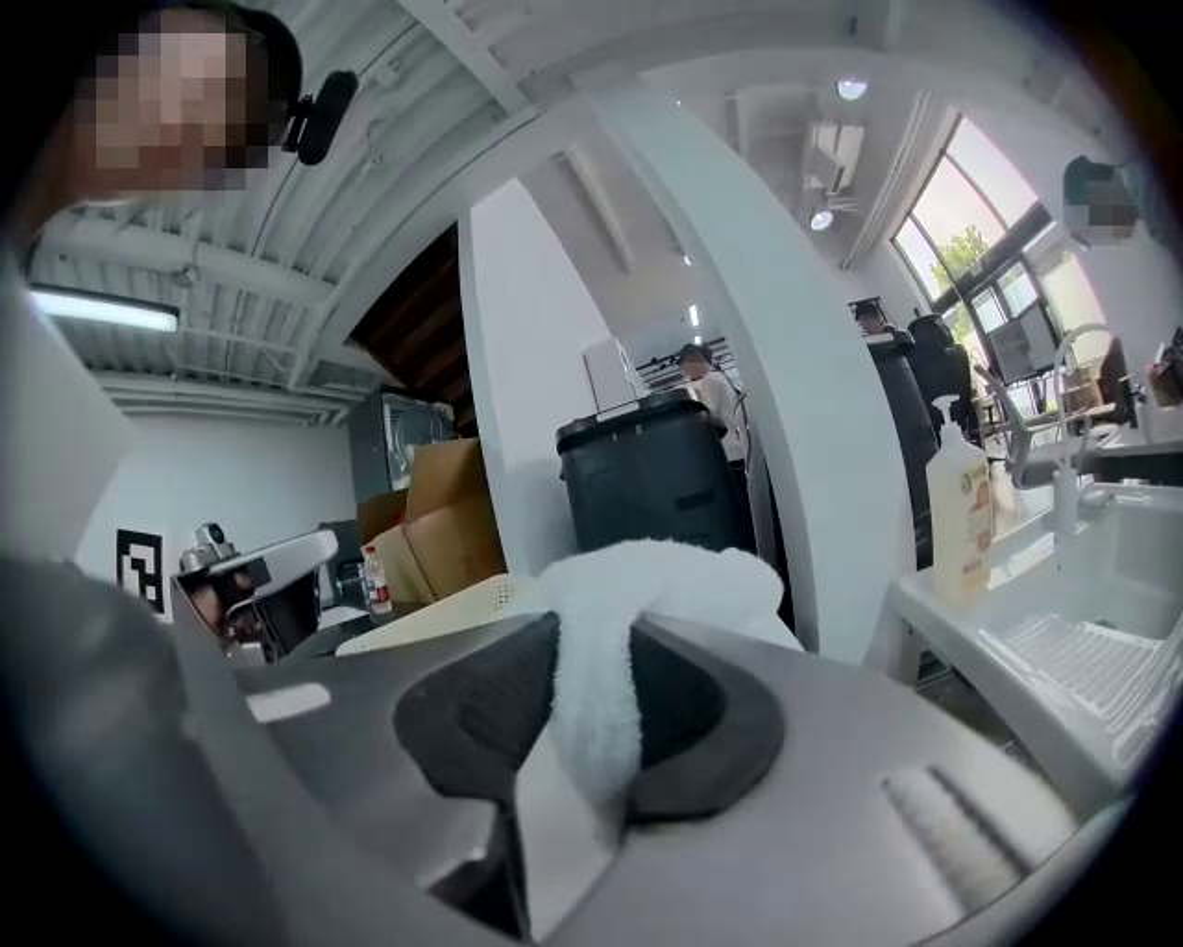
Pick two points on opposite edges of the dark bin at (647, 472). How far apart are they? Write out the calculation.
Actual size ~ 52.1 cm
Edges: (570, 497), (727, 464)
Size in the image = sqrt((727 - 570)**2 + (497 - 464)**2) = 160 px
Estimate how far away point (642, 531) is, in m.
0.827
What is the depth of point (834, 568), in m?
0.376
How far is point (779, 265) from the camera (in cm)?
40.1
